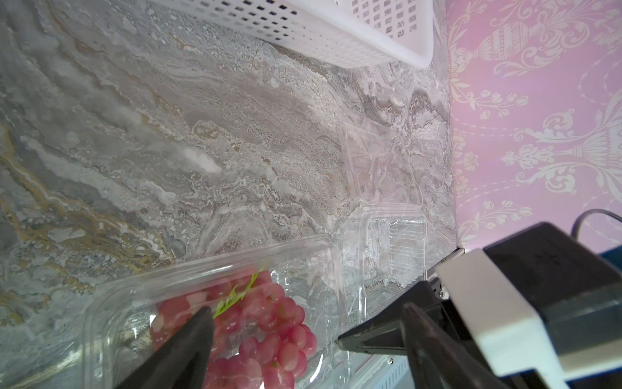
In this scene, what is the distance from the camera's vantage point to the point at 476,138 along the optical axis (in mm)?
623

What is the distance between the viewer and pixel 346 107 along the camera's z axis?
1.048 feet

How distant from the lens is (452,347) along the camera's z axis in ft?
0.225

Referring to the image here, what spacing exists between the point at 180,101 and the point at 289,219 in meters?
0.148

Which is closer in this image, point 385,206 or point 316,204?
point 316,204

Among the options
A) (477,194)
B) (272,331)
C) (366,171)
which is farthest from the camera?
(477,194)

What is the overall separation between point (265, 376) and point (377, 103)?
1.224ft

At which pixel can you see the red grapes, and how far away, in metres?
[269, 323], 0.185 metres

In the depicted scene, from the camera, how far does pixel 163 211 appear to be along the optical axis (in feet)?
0.568

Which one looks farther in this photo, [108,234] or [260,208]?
[260,208]

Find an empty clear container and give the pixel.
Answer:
[393, 249]

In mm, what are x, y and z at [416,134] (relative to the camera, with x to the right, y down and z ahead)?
(231, -114, 466)

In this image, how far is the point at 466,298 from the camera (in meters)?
0.081

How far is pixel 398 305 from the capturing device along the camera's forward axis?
159mm

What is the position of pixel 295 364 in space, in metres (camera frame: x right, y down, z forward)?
(-0.011, 0.131, 0.176)

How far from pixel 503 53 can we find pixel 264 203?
2.417 feet

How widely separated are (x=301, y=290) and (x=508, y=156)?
2.139 feet

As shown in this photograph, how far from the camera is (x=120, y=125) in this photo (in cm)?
15.7

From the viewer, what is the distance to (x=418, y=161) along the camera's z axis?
1.541 feet
